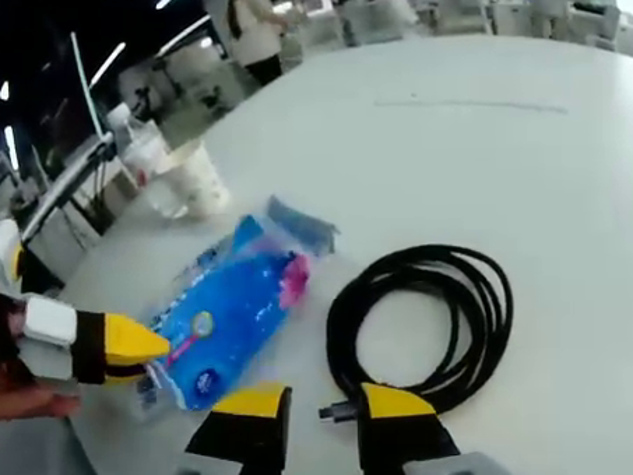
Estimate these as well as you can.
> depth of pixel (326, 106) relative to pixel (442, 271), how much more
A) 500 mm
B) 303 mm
B
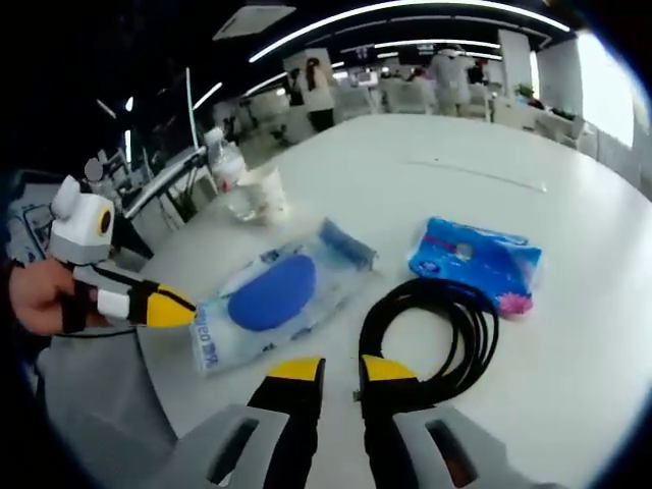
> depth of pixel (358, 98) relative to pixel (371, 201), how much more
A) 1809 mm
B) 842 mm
A
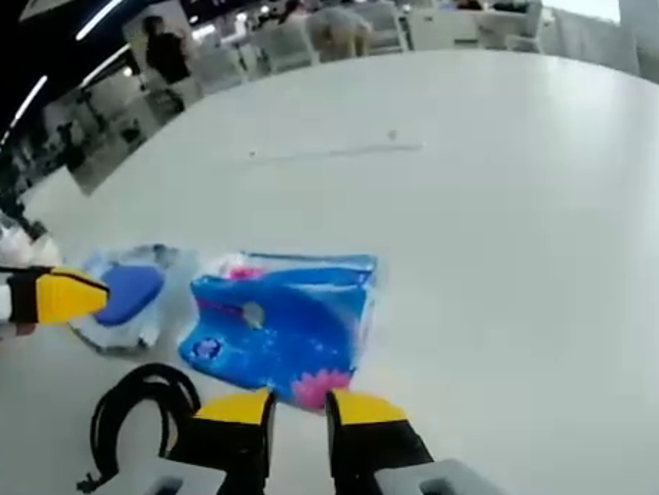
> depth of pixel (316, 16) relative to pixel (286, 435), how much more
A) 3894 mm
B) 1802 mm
B
